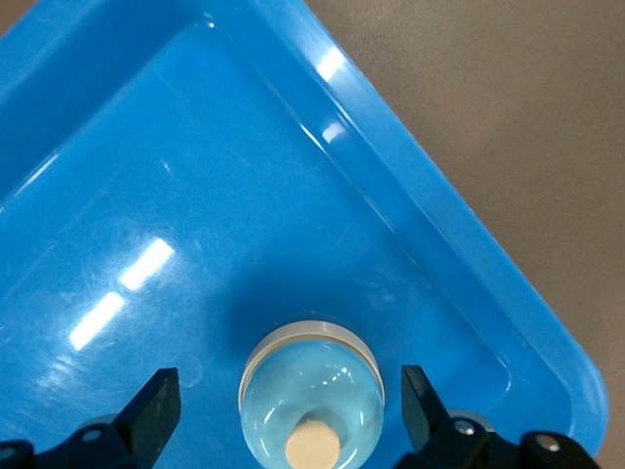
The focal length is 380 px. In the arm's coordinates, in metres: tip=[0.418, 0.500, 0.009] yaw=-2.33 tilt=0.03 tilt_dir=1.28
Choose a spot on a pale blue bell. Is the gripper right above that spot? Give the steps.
Pale blue bell: pixel (310, 390)
Where the gripper would land: (289, 373)
Offset right in the picture ≈ 0.010 m
Offset up in the picture ≈ 0.003 m
Picture right, in the arm's axes = (cos(yaw), sin(yaw)) = (cos(-2.33), sin(-2.33)) = (-0.688, -0.725)
Picture up, in the arm's axes = (-sin(yaw), cos(yaw)) = (0.725, -0.688)
Move = offset right * picture right + offset up * picture up = 0.010 * (-0.688, -0.725) + 0.003 * (0.725, -0.688) = (-0.005, -0.009) m
Target = tip + move = (0.418, 0.500) + (-0.005, -0.009) = (0.413, 0.491) m
Length of the move = sqrt((-0.005)^2 + (-0.009)^2) = 0.010 m
Lined up (within 0.02 m)? 0.010 < 0.02, so yes
